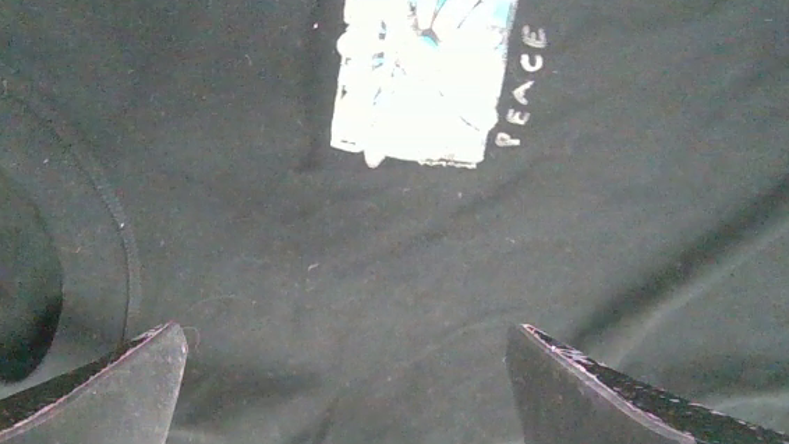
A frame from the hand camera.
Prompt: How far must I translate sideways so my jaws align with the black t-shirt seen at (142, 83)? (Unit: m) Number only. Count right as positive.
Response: -0.072

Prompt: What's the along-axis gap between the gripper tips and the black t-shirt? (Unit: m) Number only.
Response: 0.098

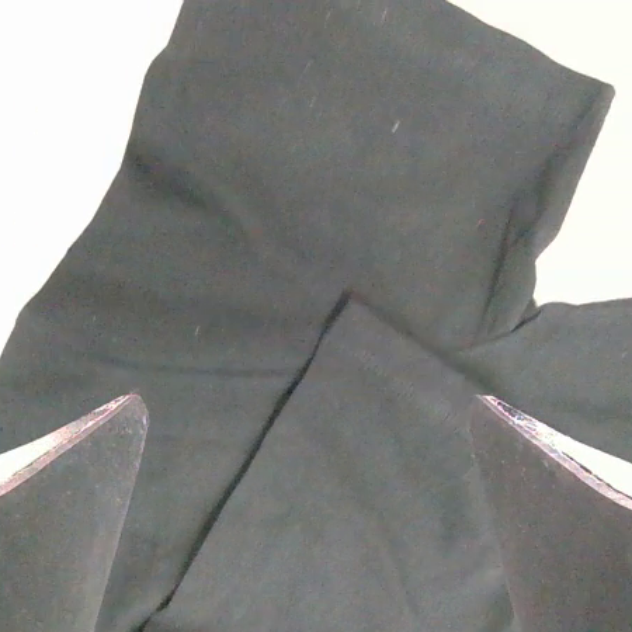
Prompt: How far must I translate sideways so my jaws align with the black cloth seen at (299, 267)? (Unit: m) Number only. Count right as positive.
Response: -0.003

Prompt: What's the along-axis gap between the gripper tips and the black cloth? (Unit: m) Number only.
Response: 0.094

